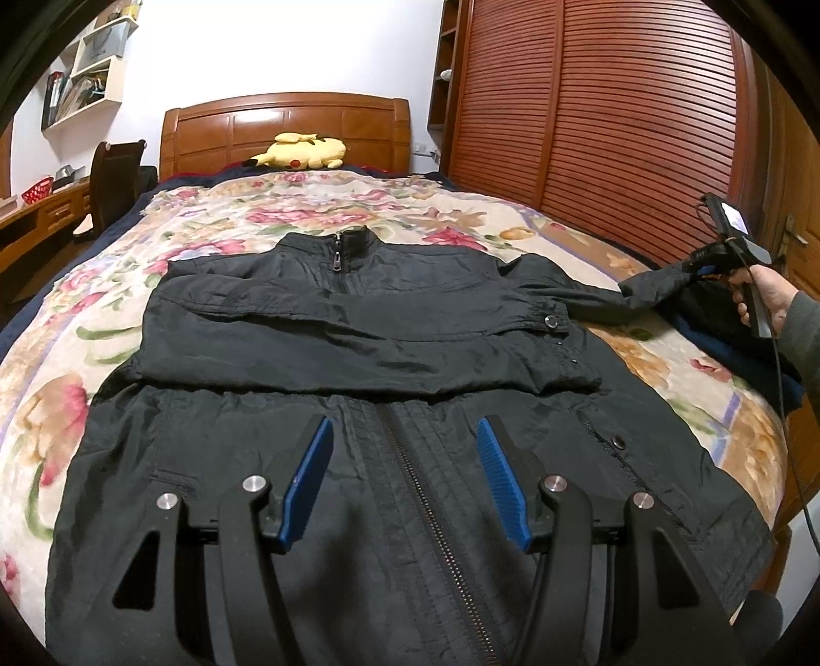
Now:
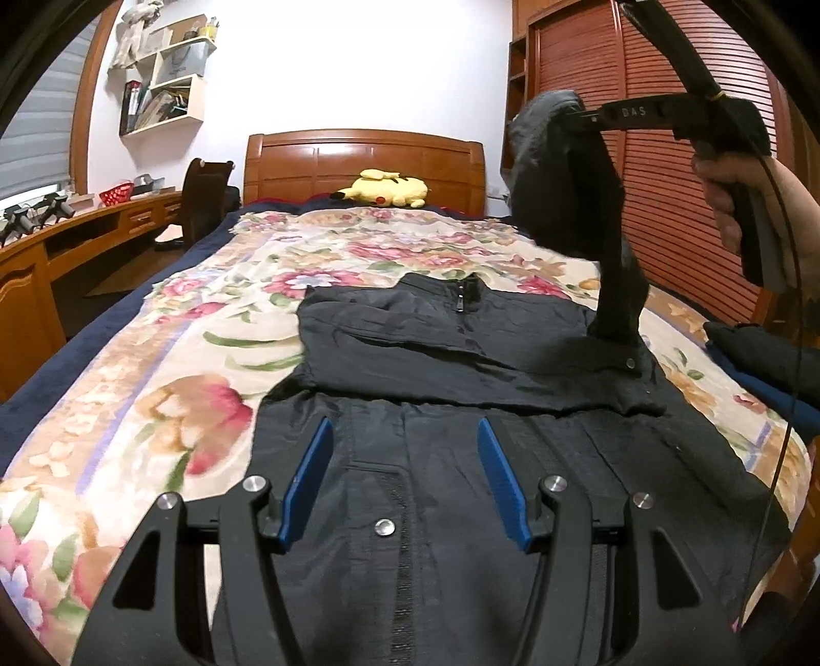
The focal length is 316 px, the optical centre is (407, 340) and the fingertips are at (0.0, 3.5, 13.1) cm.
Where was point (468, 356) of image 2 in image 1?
[317, 325]
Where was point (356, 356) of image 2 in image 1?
[192, 338]
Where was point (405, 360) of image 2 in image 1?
[244, 337]
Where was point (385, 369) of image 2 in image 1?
[218, 351]
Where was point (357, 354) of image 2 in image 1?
[195, 334]
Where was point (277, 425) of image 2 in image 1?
[97, 429]
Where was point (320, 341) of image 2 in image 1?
[158, 324]
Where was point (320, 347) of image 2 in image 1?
[154, 331]
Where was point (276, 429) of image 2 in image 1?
[97, 433]
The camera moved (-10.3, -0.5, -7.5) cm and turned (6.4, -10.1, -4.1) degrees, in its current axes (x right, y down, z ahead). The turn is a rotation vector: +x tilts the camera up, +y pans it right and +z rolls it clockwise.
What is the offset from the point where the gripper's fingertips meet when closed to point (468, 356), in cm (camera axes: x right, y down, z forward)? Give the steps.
Same point in image 1: (317, 325)
Lens distortion: small
Without the rotation = (317, 325) rotated by (-6.4, 10.1, 4.1) degrees = (375, 356)
Disparity in x = 375 - 468 = -93 px
Pixels from centre = 375 - 407 = -32 px
Depth = (focal length * move right - pixels from centre * move ahead) / disparity = (316 * (-10.3) - (-32) * (-7.5)) / (-93) = (-3254.8 - 240) / (-93) = -3494.8 / (-93) = 37.6 cm
Right of the camera = (x - centre x) * depth / focal length = (468 - 407) * 37.6 / 316 = 7.3 cm
Down from the camera = (y - centre y) * depth / focal length = (356 - 340) * 37.6 / 316 = 1.9 cm
From the fingertips = (right, down, depth) - fingertips = (7.3, 1.9, 37.6) - (0.0, 3.5, 13.1) = (7.3, -1.6, 24.5) cm
Between the fingers? no
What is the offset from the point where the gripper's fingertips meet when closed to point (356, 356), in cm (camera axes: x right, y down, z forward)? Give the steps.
Same point in image 1: (192, 338)
Lens distortion: too large to triangulate
Depth ≈ 36.1 cm
Right of the camera = (x - centre x) * depth / focal length = (356 - 407) * 36.1 / 316 = -5.8 cm
Down from the camera = (y - centre y) * depth / focal length = (356 - 340) * 36.1 / 316 = 1.8 cm
From the fingertips = (right, down, depth) - fingertips = (-5.8, 1.8, 36.1) - (0.0, 3.5, 13.1) = (-5.8, -1.7, 23.0) cm
Between the fingers? no
